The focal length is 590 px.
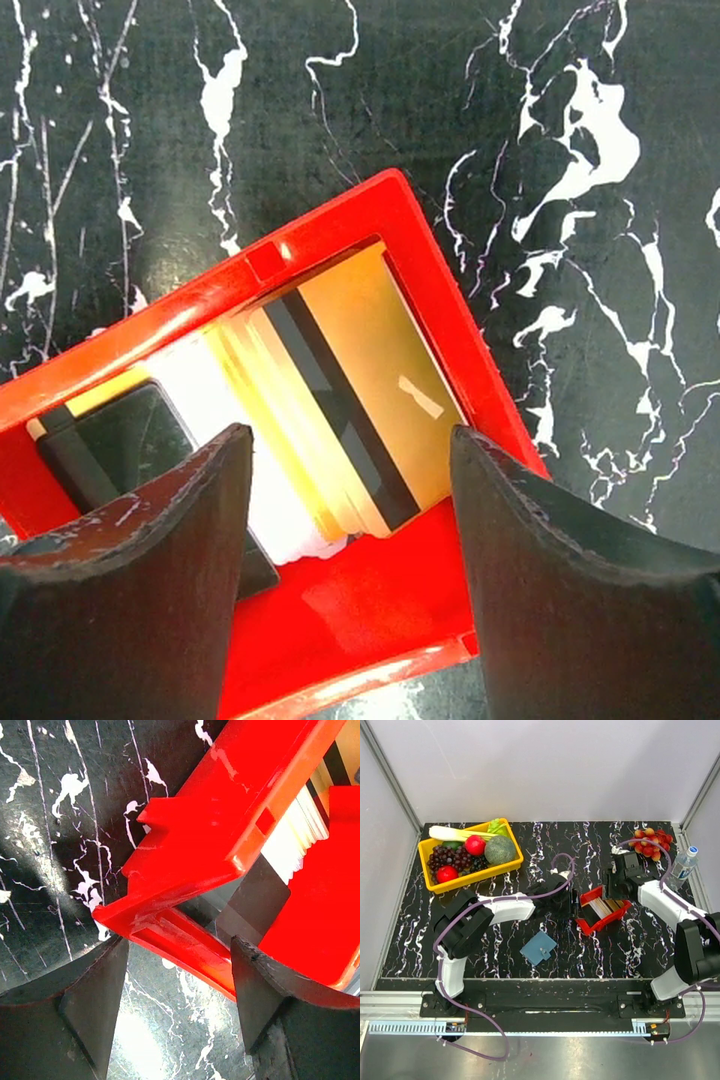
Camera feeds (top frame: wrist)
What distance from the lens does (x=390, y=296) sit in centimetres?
17.7

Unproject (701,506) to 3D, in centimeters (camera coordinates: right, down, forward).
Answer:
(13.0, 5.6, 22.1)

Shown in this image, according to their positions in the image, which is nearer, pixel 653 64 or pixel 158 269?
pixel 653 64

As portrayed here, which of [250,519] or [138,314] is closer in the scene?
[138,314]

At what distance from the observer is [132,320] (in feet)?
0.446

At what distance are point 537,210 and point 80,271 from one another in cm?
16.5

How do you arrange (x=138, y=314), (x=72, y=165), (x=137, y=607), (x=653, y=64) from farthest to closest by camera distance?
1. (x=72, y=165)
2. (x=653, y=64)
3. (x=138, y=314)
4. (x=137, y=607)

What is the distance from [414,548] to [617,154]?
0.146 m

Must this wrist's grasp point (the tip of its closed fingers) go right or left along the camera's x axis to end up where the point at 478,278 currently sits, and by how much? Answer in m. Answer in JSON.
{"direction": "right", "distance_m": 0.043}

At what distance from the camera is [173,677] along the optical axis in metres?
0.084

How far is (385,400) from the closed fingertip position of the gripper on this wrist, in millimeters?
39

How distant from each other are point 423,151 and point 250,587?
164mm

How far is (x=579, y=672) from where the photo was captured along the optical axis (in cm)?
6.6

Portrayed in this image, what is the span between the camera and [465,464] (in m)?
0.128

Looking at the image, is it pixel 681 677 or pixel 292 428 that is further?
pixel 292 428

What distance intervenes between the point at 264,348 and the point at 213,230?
56mm

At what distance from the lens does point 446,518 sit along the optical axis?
0.651 ft

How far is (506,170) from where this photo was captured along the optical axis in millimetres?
196

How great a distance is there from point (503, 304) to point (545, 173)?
4.5cm

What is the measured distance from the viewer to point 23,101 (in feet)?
0.662

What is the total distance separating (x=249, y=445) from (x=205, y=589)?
47mm

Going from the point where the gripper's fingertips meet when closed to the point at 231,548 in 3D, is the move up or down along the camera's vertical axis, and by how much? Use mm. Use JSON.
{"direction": "down", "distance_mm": 18}

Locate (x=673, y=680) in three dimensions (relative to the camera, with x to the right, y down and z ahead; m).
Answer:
(0.028, 0.029, 0.052)

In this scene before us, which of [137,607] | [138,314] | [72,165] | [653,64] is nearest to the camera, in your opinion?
[137,607]

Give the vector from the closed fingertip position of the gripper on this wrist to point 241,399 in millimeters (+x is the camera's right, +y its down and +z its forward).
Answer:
(-37, -8, 45)

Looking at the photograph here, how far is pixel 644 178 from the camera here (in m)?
0.194

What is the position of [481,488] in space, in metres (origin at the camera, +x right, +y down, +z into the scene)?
(0.023, 0.025, 0.112)
